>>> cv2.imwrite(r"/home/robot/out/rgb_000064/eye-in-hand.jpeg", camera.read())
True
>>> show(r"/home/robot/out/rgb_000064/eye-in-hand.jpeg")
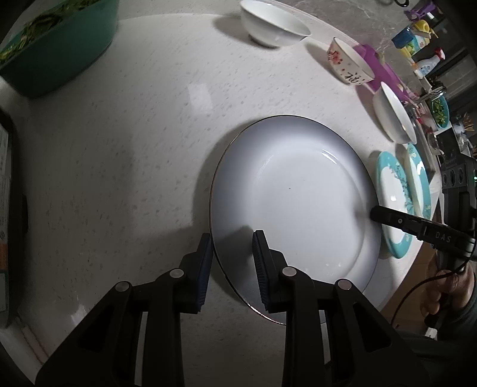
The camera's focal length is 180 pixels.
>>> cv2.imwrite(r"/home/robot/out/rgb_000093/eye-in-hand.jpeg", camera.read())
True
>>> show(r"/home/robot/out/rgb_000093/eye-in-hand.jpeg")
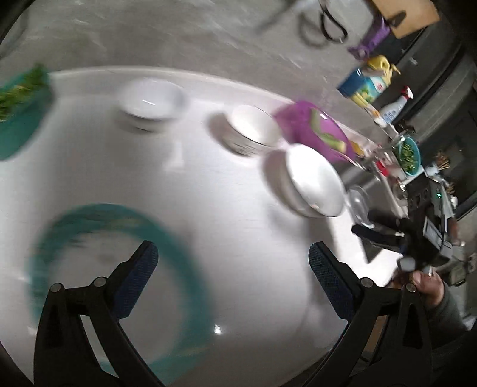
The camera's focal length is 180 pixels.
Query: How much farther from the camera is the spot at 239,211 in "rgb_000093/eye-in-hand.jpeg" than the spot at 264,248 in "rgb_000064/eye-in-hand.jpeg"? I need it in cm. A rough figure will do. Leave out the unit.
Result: 16
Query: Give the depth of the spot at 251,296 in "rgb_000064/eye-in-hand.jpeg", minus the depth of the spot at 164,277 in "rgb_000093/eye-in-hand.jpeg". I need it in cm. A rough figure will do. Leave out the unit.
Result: -6
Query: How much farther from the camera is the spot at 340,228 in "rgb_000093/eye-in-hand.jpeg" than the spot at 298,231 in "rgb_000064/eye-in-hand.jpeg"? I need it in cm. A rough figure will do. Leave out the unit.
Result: 20
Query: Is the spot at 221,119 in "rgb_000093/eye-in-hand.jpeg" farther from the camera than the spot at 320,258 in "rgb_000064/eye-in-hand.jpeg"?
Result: Yep.
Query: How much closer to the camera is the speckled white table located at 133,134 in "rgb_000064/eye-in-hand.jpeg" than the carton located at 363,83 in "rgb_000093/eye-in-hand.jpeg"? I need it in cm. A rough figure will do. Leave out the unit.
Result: 26
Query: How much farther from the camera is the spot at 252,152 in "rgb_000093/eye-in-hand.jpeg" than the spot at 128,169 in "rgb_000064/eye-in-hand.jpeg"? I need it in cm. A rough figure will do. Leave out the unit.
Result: 19
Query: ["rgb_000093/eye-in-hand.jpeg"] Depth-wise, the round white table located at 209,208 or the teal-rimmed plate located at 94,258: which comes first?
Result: teal-rimmed plate
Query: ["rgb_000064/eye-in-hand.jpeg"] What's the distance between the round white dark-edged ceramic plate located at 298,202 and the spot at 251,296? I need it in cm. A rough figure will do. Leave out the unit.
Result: 9
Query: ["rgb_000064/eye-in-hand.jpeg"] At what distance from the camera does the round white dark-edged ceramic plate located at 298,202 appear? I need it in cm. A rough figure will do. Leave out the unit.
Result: 15
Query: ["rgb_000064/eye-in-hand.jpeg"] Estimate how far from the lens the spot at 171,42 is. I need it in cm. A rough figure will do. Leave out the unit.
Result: 16
